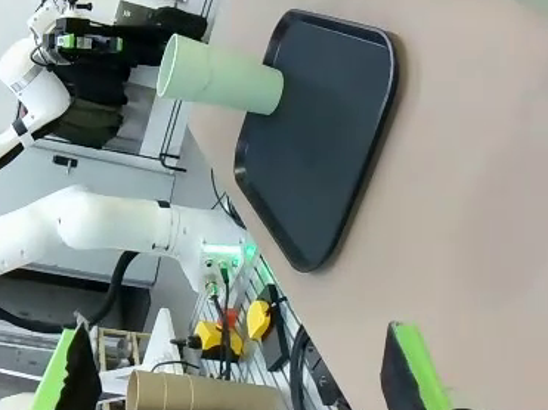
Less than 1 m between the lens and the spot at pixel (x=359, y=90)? Yes
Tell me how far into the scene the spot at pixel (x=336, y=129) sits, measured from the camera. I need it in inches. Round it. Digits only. 22
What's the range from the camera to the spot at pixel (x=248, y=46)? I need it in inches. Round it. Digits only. 35
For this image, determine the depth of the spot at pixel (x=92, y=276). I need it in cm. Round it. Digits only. 462
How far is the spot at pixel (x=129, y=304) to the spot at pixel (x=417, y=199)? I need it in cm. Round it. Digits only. 527
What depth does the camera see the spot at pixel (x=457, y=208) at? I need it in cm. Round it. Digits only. 39
